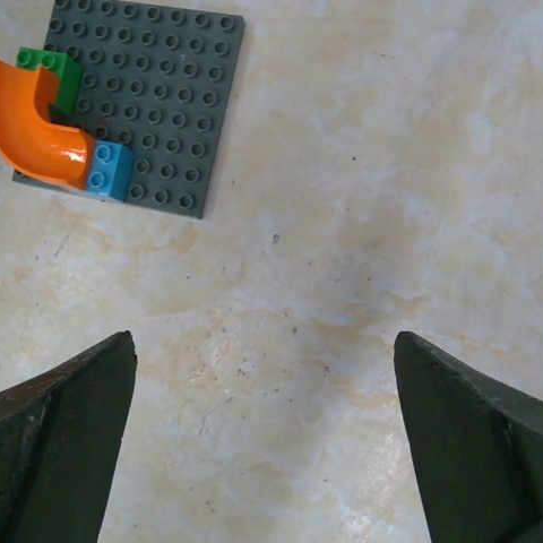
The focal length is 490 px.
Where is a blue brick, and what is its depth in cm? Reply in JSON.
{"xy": [112, 158], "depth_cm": 28.3}
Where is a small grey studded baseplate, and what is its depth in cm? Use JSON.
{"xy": [155, 53], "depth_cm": 30.8}
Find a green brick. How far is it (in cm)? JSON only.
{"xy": [59, 62], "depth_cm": 29.1}
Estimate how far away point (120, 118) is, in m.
0.308
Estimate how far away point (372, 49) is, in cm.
29.6
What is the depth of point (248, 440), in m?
0.292
